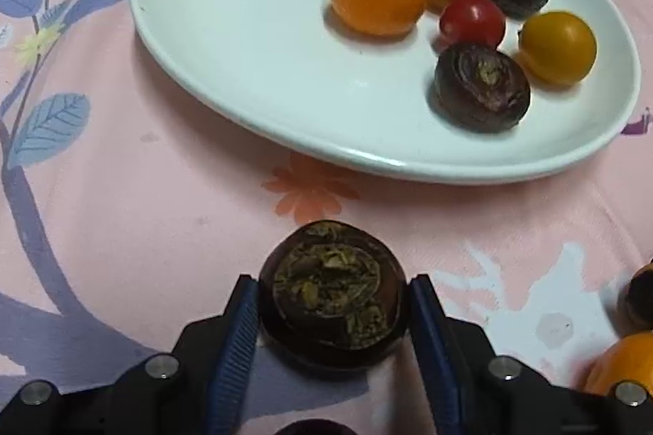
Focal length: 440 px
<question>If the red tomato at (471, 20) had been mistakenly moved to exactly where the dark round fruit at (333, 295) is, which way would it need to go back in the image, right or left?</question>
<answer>Right</answer>
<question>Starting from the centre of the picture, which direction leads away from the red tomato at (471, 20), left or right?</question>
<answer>Left</answer>
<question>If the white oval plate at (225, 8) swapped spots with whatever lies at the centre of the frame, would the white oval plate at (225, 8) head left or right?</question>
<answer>Right</answer>
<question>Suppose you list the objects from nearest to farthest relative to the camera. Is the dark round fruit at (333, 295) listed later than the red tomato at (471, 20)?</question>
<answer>No</answer>
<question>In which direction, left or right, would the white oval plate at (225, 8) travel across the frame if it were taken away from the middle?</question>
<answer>Left</answer>
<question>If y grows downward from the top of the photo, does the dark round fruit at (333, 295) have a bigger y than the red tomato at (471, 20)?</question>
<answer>Yes</answer>
